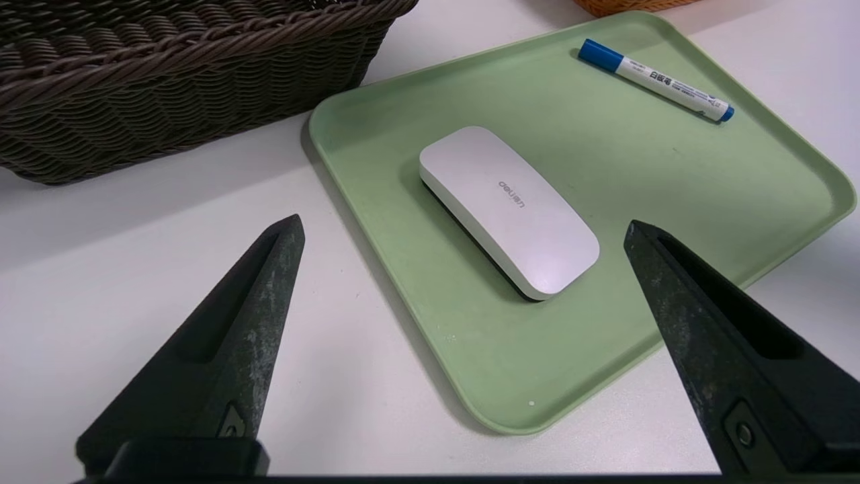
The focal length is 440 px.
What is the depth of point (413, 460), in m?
0.23
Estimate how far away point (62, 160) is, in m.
0.25
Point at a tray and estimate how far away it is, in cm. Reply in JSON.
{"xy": [671, 201], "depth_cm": 33.1}
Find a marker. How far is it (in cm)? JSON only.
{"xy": [655, 79], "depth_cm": 38.0}
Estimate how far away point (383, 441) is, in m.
0.23
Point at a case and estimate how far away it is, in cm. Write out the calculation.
Position in the image: (508, 208)
Endpoints: (446, 136), (573, 281)
Size in pixels = √((573 - 446)² + (281 - 136)²) = 193 px
Actual size ≈ 12.9 cm
Distance = focal length · actual size / size in pixels = 440 · 12.9 / 193 = 29.4 cm
